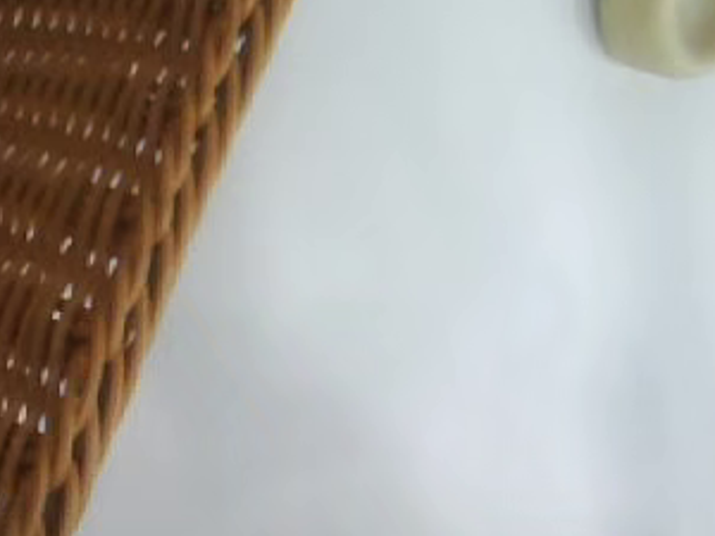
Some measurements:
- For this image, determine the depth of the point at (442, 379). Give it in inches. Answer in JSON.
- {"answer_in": 17.0}
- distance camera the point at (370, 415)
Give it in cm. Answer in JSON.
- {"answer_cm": 41.0}
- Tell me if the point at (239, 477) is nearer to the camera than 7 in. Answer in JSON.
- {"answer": false}
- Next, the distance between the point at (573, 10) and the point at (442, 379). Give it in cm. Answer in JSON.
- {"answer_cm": 14.1}
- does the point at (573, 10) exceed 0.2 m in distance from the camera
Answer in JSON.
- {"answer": true}
